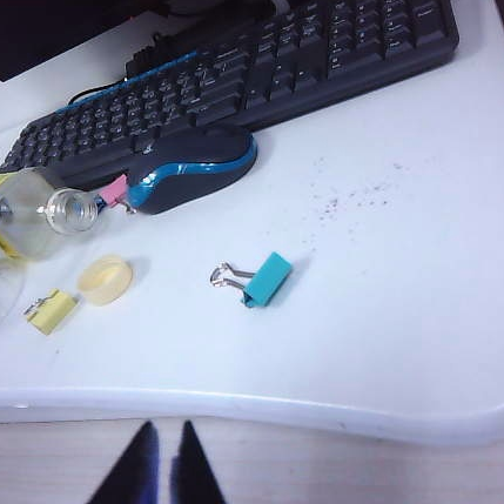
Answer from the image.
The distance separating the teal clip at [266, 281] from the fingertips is 154 mm.
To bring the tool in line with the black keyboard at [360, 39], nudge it right.
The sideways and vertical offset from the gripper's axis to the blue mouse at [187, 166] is 19 mm to the left and 68 mm down.
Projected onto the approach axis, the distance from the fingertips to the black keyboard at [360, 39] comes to 316 mm.
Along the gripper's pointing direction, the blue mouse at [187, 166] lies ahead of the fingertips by 249 mm.
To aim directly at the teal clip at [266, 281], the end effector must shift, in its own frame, down.
